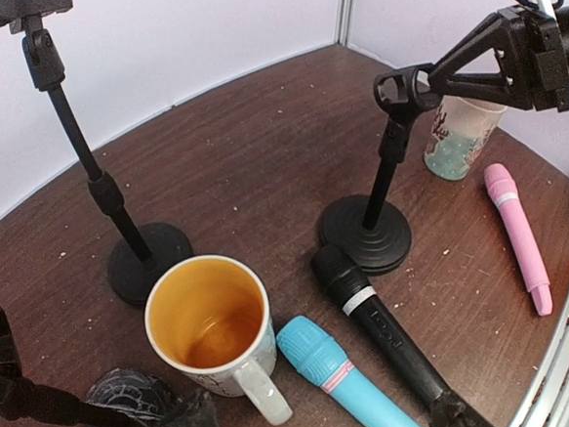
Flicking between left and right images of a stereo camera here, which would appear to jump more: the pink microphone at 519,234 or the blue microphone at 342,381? the blue microphone
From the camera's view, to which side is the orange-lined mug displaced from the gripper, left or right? left
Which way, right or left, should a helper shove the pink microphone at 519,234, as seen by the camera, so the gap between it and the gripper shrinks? left
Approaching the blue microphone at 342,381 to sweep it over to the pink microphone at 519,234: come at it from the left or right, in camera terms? left
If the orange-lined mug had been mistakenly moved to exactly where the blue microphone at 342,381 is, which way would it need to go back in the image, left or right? left
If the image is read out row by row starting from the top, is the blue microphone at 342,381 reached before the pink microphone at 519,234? no
